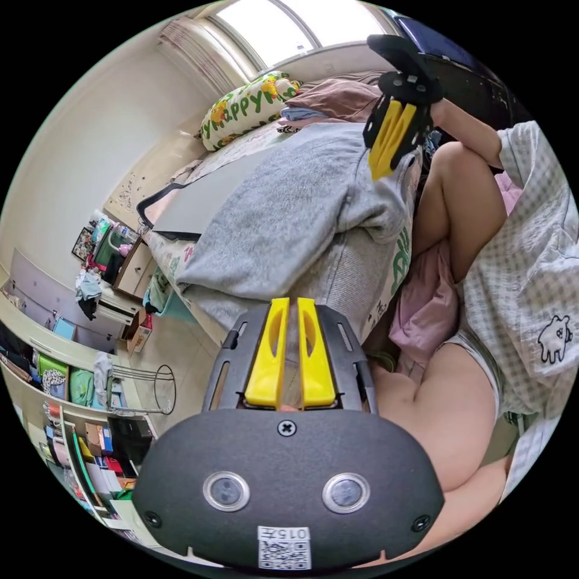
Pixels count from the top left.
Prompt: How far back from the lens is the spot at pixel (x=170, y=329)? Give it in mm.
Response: 1200

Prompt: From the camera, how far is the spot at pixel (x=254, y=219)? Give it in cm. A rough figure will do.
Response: 25

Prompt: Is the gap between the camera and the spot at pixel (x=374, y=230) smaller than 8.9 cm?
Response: nope

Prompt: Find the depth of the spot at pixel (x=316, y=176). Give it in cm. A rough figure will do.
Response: 21

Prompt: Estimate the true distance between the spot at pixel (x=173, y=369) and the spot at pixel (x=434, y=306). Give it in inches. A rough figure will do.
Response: 60

